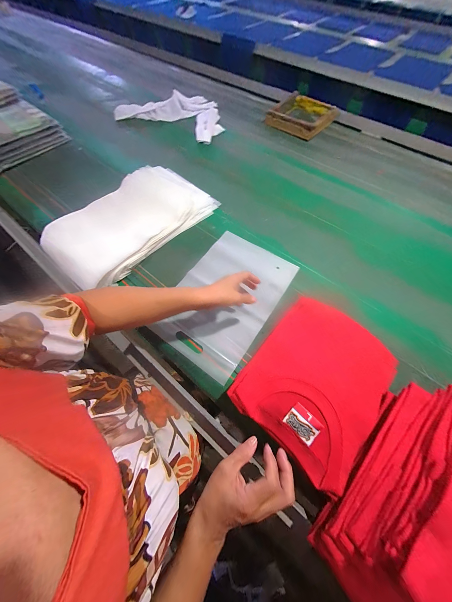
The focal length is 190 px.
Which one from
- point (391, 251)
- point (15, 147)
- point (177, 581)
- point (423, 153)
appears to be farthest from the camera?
point (423, 153)

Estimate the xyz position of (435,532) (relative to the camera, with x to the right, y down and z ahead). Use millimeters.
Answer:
(209, 232, 191)

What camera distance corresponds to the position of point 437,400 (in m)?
0.310

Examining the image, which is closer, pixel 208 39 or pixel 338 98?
pixel 338 98

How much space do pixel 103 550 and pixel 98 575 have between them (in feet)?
0.043

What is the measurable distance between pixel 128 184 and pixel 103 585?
0.820 m

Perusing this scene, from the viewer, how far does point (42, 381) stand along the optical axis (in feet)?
0.691

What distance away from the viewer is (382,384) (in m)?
0.376

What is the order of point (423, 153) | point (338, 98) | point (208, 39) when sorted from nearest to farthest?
point (423, 153) → point (338, 98) → point (208, 39)

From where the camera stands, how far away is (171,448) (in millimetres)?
340

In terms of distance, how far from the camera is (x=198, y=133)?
2.784 feet

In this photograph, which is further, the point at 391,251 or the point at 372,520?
the point at 391,251

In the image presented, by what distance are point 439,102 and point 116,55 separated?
2129mm

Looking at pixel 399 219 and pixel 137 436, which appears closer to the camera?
pixel 137 436

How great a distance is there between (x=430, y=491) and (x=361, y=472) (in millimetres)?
79

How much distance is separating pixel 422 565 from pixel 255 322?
367mm

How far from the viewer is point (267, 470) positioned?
0.794 ft

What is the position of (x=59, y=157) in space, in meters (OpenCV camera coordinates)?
(-0.708, -0.611, 0.816)

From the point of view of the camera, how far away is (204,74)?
117.4cm

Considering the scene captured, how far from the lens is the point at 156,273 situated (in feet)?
1.836

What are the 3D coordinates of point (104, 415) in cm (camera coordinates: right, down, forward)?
(-15.2, 14.3, 24.0)

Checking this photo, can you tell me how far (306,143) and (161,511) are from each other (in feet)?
3.964

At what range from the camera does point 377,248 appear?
2.127 feet
